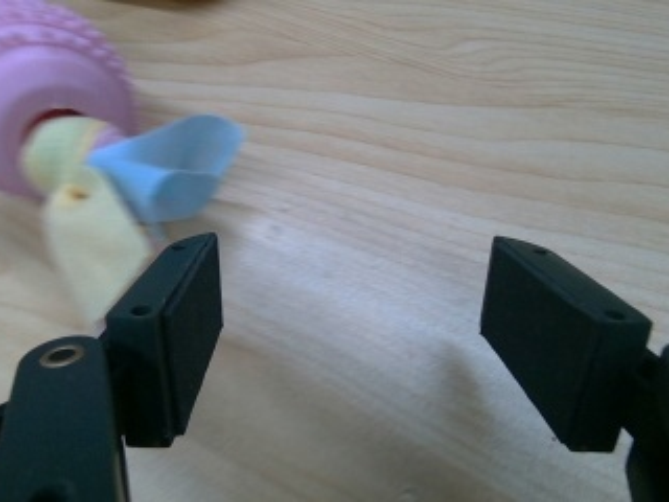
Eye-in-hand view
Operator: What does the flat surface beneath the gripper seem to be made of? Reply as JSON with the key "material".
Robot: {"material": "light wood or a wood-look laminate"}
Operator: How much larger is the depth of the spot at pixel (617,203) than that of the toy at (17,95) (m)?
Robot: Along the optical axis, the spot at pixel (617,203) is offset behind the toy at (17,95) by 0.030 m.
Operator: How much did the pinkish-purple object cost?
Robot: The photo doesn't show its price, so I can't tell.
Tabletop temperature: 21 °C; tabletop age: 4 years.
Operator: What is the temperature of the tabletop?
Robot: The tabletop's temperature is 21 °C.
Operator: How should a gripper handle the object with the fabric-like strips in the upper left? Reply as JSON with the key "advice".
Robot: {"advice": "Grip the thicker rounded part gently rather than pulling on the loose strips."}
